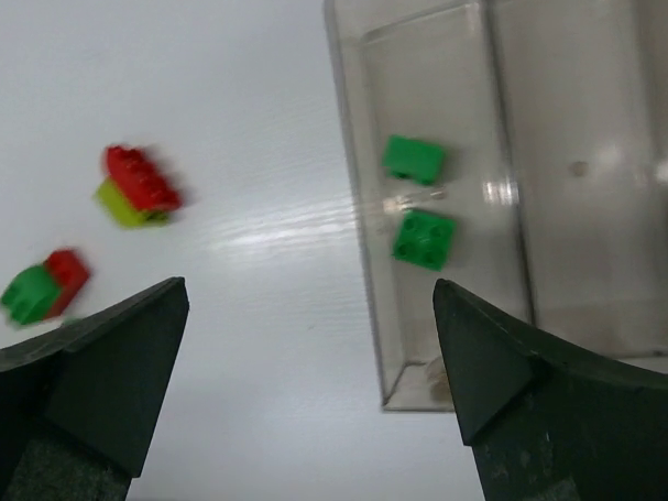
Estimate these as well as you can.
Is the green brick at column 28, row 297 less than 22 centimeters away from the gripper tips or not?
No.
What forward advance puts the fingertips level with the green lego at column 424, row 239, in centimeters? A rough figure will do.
8 centimeters.
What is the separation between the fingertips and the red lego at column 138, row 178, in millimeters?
220 millimeters.
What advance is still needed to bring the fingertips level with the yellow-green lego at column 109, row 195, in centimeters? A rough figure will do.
15 centimeters.
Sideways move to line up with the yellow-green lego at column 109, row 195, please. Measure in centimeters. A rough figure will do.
Left 16 centimeters.
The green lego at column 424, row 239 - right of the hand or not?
Yes.
